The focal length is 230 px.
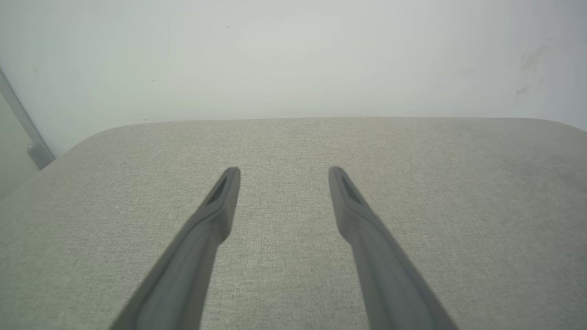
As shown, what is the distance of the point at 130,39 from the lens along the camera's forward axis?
1.750ft

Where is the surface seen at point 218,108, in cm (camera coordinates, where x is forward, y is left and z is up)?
(63.6, 20.8, 13.5)

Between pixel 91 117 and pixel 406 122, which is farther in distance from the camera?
pixel 91 117

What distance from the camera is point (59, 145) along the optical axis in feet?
2.238

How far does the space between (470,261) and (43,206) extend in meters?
0.477

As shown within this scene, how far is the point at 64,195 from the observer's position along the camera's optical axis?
0.914 feet

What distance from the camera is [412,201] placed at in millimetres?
258

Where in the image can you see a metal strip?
(30, 131)

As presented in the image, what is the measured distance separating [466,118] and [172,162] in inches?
22.13

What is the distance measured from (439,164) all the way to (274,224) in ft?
0.816

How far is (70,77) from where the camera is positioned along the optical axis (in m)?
0.574

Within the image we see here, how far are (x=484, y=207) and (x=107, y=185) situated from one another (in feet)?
1.526

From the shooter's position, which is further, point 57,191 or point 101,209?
point 57,191

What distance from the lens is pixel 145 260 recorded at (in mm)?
202

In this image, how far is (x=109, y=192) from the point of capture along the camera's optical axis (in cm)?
27.8

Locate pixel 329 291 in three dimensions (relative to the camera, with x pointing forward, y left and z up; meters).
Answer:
(0.180, -0.030, -0.109)

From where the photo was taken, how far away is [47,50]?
0.535m

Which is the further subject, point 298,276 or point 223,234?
point 298,276
